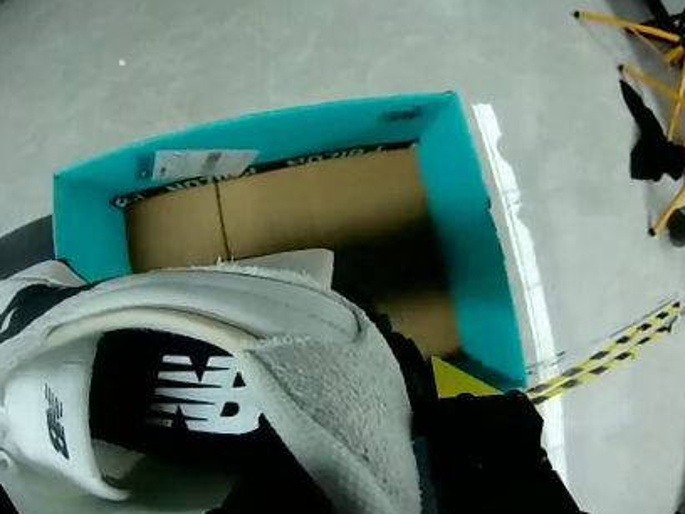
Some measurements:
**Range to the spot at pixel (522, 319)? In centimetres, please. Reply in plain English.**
The depth of the spot at pixel (522, 319) is 123 cm.

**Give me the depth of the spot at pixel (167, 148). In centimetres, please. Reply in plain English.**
The distance from the camera to the spot at pixel (167, 148) is 29 cm.

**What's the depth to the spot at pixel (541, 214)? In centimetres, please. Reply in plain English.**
From the lens, the spot at pixel (541, 214) is about 126 cm away.

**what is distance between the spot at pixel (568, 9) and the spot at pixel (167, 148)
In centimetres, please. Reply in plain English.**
The spot at pixel (167, 148) lies at a distance from the spot at pixel (568, 9) of about 220 cm.

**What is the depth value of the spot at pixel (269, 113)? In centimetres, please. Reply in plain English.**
Relative to the camera, the spot at pixel (269, 113) sits at a depth of 27 cm.

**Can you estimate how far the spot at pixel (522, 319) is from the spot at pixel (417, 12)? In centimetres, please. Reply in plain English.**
The Euclidean distance from the spot at pixel (417, 12) to the spot at pixel (522, 319) measures 140 cm.

